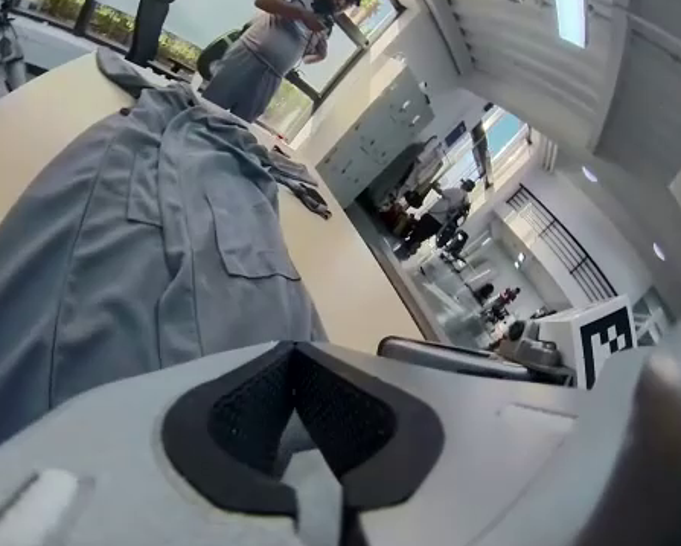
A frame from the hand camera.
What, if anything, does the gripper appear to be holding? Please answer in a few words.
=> Nothing appears to be held.
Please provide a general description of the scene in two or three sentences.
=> A grey garment is spread out on a light-coloured table in a bright indoor space with large windows and a high white ceiling. A person stands at the far side of the table, and further people and equipment are visible in the background. Part of a pale gripper with a dark-rimmed opening fills the foreground, and a black-and-white square marker appears at the right.
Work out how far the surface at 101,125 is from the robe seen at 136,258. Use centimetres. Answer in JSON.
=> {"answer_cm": 28.3}
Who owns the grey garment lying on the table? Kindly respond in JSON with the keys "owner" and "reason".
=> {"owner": null, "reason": "The owner of the garment cannot be determined from the photo."}
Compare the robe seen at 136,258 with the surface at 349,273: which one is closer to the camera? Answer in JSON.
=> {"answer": "robe seen at 136,258"}
